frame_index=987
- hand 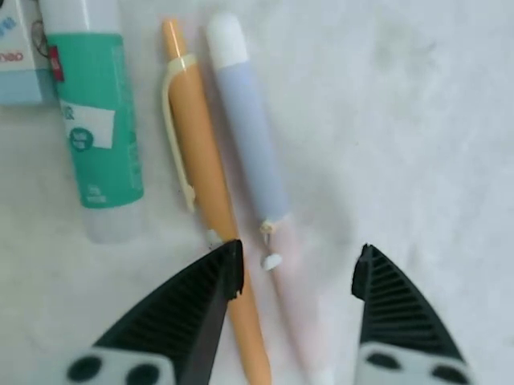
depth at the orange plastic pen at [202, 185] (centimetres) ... 13
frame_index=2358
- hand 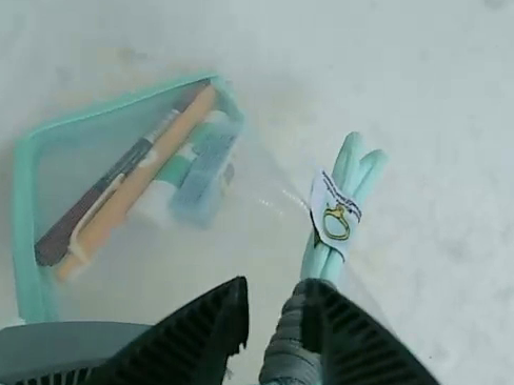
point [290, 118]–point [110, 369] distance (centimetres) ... 25
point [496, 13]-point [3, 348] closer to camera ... point [3, 348]
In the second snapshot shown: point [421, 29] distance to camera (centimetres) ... 33
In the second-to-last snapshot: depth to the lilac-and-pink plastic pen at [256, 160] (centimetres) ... 13
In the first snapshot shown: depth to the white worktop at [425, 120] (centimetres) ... 13
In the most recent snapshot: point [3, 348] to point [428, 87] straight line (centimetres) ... 29
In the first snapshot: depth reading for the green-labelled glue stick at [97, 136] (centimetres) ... 11
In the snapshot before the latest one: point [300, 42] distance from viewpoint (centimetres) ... 12
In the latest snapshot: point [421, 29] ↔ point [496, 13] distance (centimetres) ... 5
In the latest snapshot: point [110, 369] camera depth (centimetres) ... 9
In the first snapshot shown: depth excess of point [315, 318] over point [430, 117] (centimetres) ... 3
